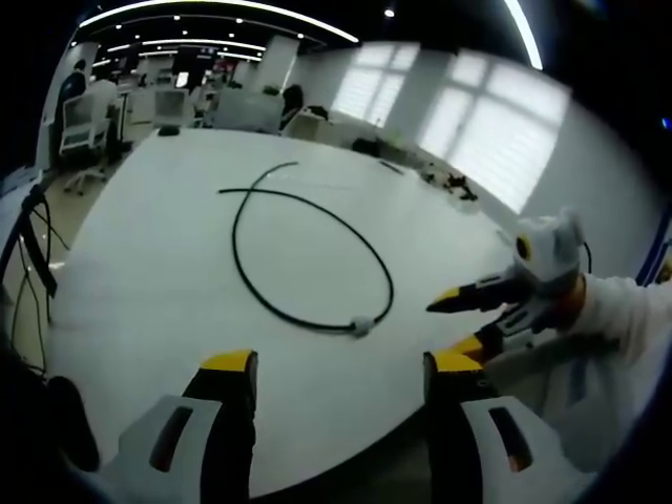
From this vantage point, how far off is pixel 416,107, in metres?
Roughly 2.260m from the viewpoint.
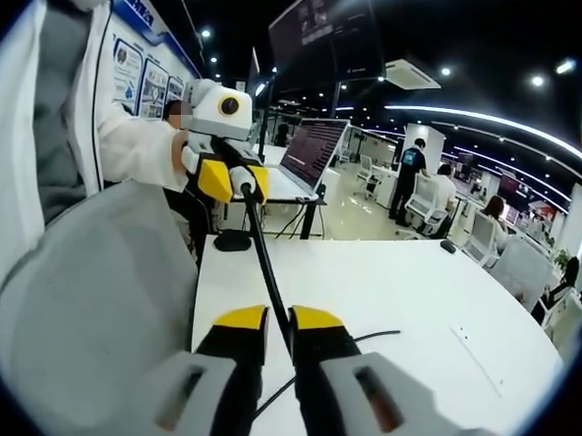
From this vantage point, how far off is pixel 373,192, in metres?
Roughly 4.399m from the viewpoint.
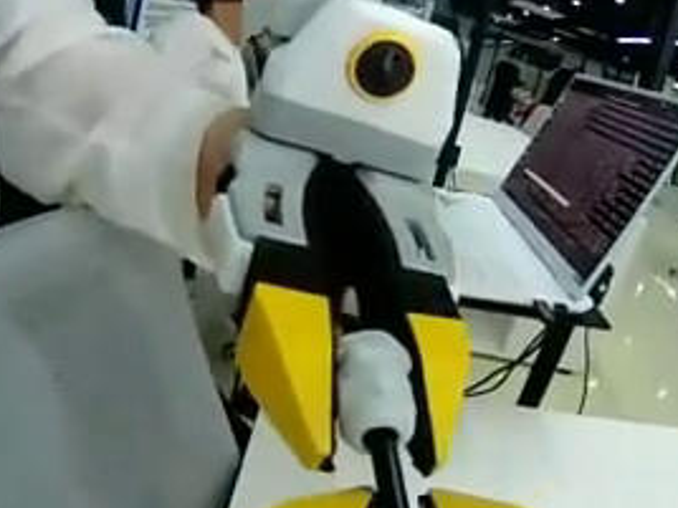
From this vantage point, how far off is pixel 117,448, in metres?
Roughly 0.297m from the viewpoint.
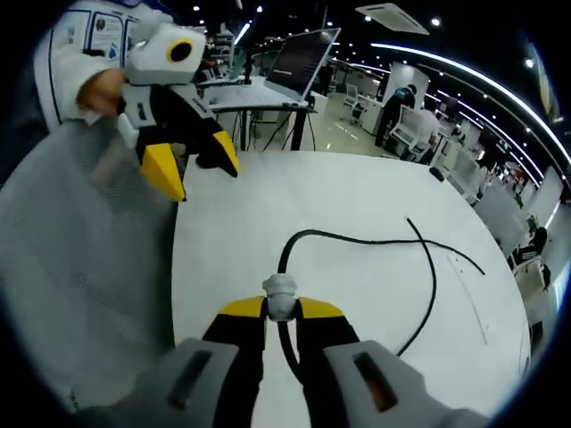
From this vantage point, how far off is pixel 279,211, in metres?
Roughly 0.350m from the viewpoint.
